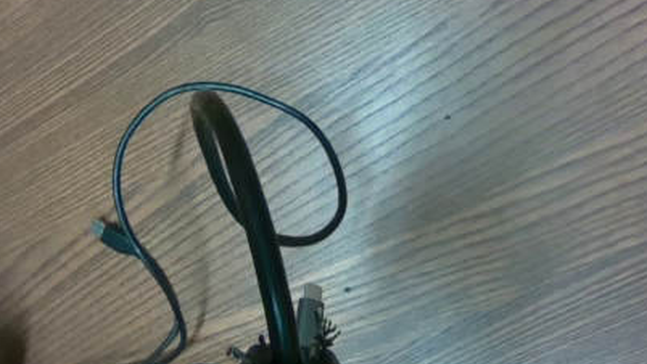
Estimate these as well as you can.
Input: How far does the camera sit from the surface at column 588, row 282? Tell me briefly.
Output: In this image, the depth of the surface at column 588, row 282 is roughly 353 millimeters.
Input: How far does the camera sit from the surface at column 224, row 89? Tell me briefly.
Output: In this image, the depth of the surface at column 224, row 89 is roughly 387 millimeters.
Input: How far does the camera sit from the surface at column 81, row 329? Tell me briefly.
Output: In this image, the depth of the surface at column 81, row 329 is roughly 419 millimeters.
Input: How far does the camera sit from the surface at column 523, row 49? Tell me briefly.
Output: In this image, the depth of the surface at column 523, row 49 is roughly 353 millimeters.
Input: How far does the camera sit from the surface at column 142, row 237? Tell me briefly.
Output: In this image, the depth of the surface at column 142, row 237 is roughly 406 millimeters.
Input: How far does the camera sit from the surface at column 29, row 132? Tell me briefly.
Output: In this image, the depth of the surface at column 29, row 132 is roughly 419 millimeters.
